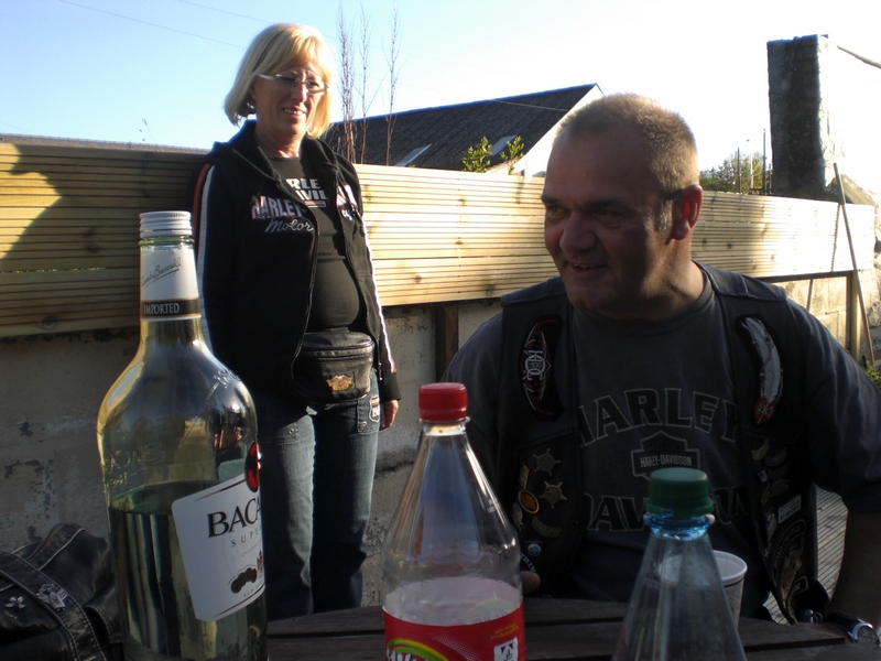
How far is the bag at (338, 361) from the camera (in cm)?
209.0
